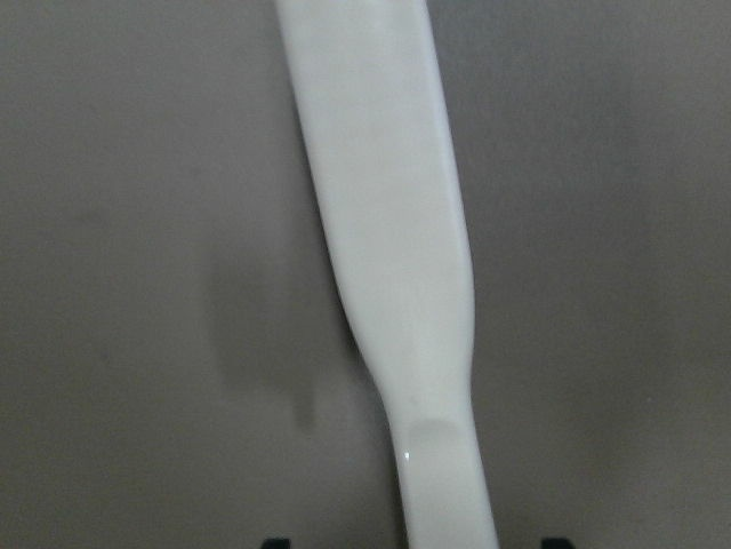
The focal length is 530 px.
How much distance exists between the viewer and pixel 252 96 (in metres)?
0.209

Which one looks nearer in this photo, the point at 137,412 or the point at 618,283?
the point at 618,283

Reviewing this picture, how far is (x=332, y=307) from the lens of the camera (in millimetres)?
214

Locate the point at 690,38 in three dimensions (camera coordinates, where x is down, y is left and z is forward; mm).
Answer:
(-85, -117, 190)

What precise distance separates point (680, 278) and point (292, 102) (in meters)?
0.163

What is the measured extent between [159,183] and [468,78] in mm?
130

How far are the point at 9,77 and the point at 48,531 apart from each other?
0.652 ft

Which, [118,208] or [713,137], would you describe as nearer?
[713,137]

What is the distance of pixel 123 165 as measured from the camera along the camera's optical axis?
217mm

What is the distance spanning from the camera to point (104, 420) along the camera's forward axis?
0.753ft

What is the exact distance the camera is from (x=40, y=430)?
0.233m

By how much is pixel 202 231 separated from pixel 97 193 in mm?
48

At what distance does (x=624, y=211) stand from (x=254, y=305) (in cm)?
14.9

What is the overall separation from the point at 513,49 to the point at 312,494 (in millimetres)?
194

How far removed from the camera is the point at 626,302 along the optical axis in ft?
0.661

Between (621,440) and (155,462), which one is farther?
(155,462)

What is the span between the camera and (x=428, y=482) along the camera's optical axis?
183mm

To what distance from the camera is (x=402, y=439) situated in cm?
18.2

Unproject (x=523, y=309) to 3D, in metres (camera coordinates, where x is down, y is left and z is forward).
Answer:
(0.014, -0.061, 0.206)

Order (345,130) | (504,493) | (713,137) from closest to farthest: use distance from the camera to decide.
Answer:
1. (345,130)
2. (713,137)
3. (504,493)

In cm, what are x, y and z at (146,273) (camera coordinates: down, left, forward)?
(0.0, 9.2, 22.1)

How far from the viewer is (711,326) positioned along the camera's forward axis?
199 millimetres

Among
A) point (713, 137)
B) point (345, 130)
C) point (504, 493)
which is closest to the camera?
point (345, 130)
